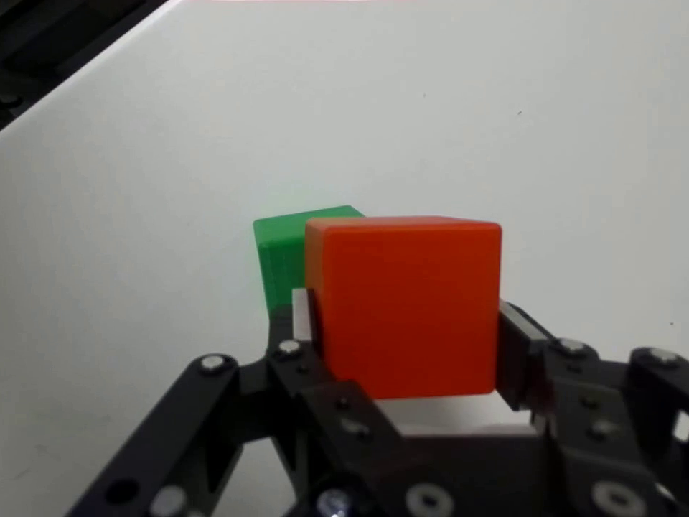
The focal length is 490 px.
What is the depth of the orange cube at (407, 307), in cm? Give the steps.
True size: about 5.3 cm
Edges: (317, 307), (497, 307)
Apparent size = 497 - 317 = 180 px
Depth = focal length * true size / apparent size = 490 * 5.3 / 180 = 14.4 cm
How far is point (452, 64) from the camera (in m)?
0.228
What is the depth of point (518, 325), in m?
0.140
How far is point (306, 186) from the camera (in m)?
0.236
